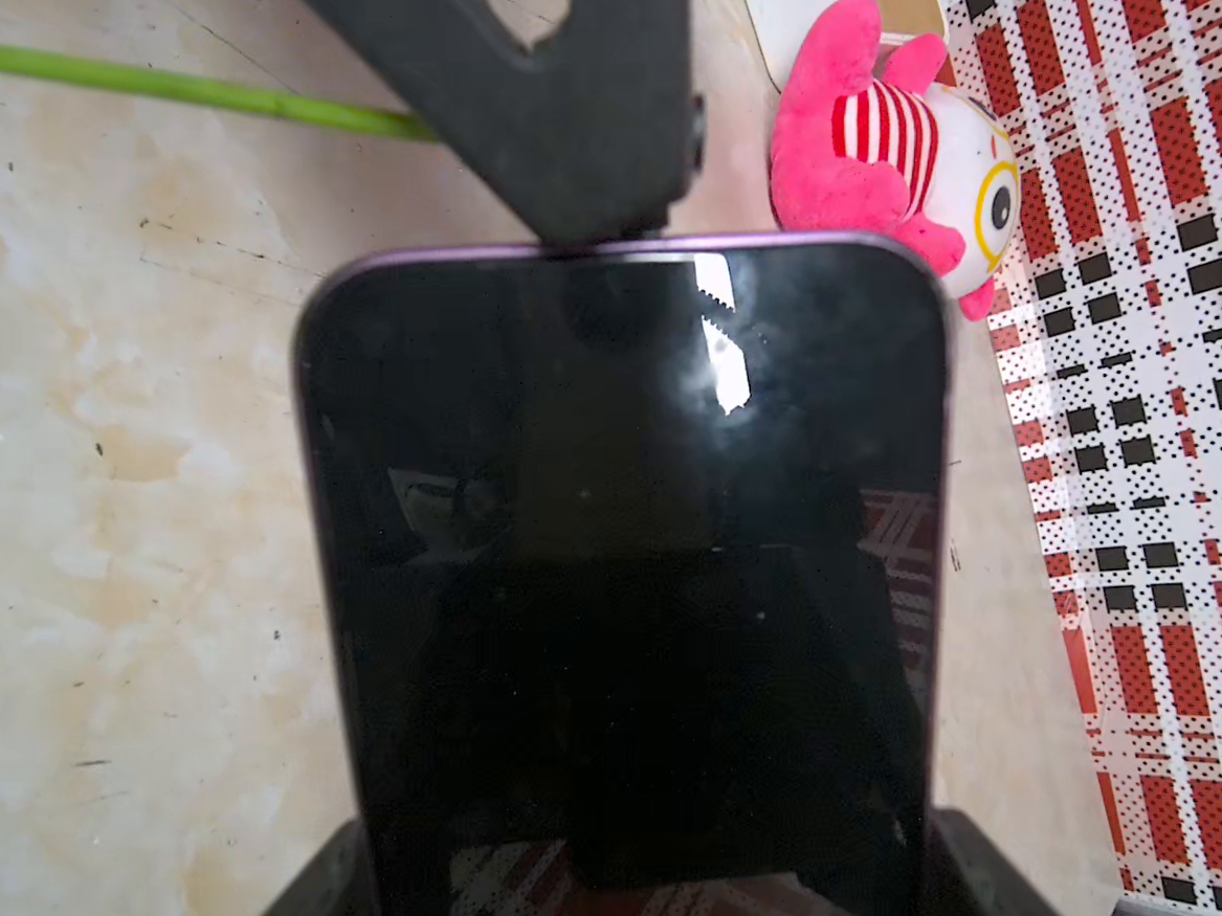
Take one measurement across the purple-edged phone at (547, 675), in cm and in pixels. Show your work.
True size: about 6.9 cm
Opposite edges: (338, 675), (934, 675)
Size in the image = 934 - 338 = 596 px
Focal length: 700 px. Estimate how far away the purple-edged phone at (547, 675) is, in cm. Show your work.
Depth = focal length * true size / size in the image = 700 * 6.9 / 596 = 8.1 cm
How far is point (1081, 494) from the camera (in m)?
0.595
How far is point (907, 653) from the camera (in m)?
0.082
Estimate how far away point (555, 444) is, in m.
0.077
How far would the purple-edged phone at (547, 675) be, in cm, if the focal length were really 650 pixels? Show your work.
Depth = focal length * true size / size in the image = 650 * 6.9 / 596 = 7.5 cm
